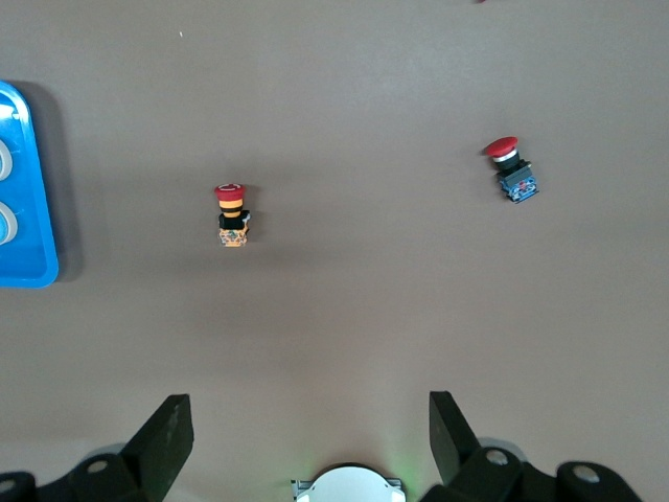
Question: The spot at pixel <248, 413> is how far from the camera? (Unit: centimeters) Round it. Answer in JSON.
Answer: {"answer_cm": 65}

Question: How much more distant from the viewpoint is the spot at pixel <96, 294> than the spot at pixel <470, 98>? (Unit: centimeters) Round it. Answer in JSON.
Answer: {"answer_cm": 9}

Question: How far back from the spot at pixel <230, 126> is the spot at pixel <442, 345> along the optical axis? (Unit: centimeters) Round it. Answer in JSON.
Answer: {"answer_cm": 10}

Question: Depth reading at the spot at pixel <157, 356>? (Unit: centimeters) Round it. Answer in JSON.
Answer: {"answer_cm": 62}

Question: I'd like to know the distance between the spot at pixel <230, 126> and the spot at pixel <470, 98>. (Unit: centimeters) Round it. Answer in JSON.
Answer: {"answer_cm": 30}

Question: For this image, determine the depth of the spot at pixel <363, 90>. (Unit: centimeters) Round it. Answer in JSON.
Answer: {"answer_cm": 49}

